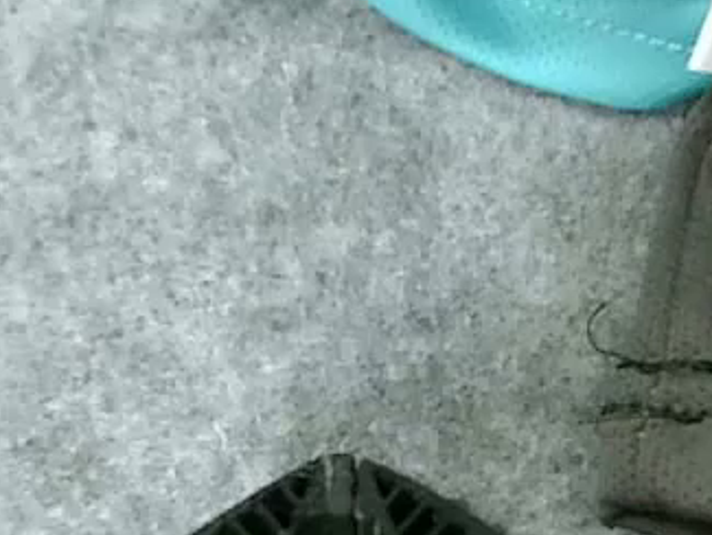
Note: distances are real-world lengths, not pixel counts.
The spot at (421, 161) lies at a distance from the spot at (47, 294) of about 6 cm.
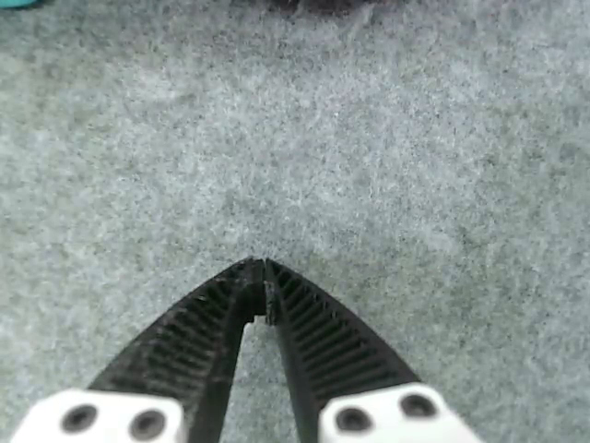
The spot at (66, 106) lies at a distance from the spot at (404, 278) of about 15 cm.
